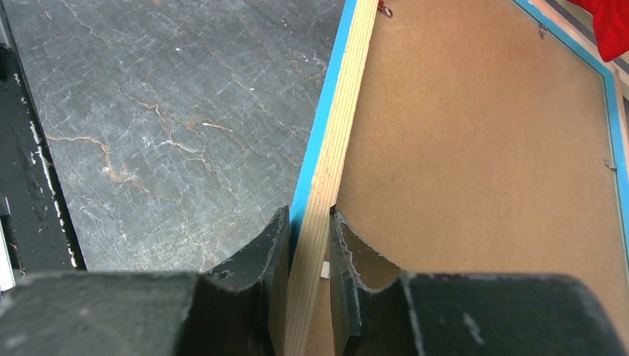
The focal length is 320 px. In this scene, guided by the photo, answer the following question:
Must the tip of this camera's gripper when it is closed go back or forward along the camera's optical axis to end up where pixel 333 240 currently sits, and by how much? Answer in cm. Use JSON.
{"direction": "back", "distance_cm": 4.3}

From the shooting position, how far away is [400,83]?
0.693ft

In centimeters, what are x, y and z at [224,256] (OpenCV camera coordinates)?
(-8.0, 7.1, 29.0)

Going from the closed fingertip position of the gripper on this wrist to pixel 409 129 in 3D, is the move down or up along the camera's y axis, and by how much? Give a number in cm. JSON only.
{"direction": "up", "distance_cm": 4.9}

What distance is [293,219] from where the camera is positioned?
0.15 m

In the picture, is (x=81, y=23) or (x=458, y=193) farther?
(x=81, y=23)

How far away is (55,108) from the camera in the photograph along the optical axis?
1.110 feet

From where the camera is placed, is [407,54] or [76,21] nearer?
[407,54]

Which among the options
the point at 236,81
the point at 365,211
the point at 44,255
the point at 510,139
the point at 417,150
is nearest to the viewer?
the point at 365,211

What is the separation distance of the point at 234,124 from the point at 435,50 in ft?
0.68

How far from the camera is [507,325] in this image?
0.03 meters

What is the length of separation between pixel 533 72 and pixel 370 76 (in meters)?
0.20

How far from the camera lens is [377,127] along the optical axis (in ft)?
0.63

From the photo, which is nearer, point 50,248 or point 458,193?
point 458,193

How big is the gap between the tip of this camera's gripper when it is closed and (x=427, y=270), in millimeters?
88

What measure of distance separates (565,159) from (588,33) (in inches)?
6.43

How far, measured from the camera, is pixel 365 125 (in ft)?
0.62

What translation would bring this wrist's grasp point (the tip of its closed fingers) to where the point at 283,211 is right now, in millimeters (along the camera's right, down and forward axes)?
(-11, -3, -14)

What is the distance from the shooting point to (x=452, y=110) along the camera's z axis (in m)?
0.23

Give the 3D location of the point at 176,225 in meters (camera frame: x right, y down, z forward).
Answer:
(-0.128, 0.044, 0.298)

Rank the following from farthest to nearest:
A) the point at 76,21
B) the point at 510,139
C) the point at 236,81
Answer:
1. the point at 76,21
2. the point at 236,81
3. the point at 510,139

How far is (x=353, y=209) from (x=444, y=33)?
0.17 m

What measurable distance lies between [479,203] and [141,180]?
299 millimetres

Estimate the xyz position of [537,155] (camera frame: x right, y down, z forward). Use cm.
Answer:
(19.0, -2.0, 27.0)

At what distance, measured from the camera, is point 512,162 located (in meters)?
0.25

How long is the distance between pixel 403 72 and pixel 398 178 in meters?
0.07

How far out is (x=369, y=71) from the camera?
20.0cm
